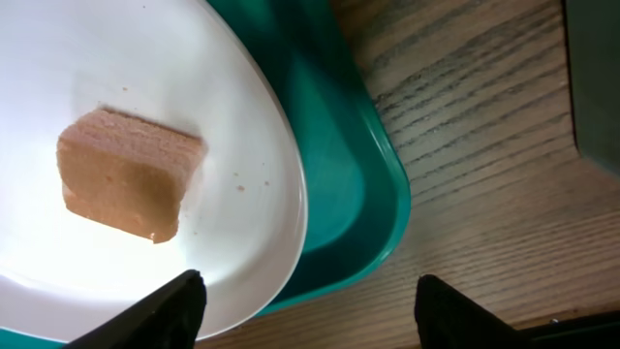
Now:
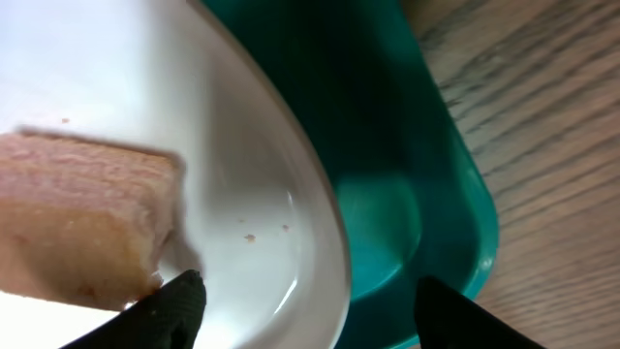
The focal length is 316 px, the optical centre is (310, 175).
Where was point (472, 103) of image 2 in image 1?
[407, 107]
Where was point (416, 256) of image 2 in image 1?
[365, 216]
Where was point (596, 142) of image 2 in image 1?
[490, 143]
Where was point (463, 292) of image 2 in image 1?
on the gripper
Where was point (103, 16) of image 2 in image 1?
[167, 25]
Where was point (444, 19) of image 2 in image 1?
[389, 50]
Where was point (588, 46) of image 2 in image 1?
[480, 77]
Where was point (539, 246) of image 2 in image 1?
[455, 219]
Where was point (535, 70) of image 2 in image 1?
[448, 89]
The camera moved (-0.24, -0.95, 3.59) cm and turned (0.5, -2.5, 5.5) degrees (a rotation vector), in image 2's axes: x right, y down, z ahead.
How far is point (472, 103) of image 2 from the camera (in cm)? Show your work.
In image 1: (407, 107)
Lens distortion: small
With the camera's turn undone = (407, 107) rotated by (-0.5, 2.5, -5.5) degrees = (415, 99)
Parallax in x = 415 − 472 = -57 px
Pixels from centre = 415 − 310 = 105 px
Depth = (focal length × move right − pixels from centre × move ahead) ÷ parallax = (316 × (-0.24) − 105 × 3.59) ÷ (-57) = (-75.84 − 376.95) ÷ (-57) = -452.79 ÷ (-57) = 7.9 cm
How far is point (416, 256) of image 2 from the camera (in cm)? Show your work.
In image 1: (365, 216)
Lens distortion: small
With the camera's turn undone = (365, 216) rotated by (-0.5, 2.5, -5.5) degrees = (383, 213)
Parallax in y = 213 − 256 = -43 px
Pixels from centre = 213 − 175 = 38 px
Depth = (focal length × move down − pixels from centre × move ahead) ÷ parallax = (316 × (-0.95) − 38 × 3.59) ÷ (-43) = (-300.2 − 136.42) ÷ (-43) = -436.62 ÷ (-43) = 10.2 cm
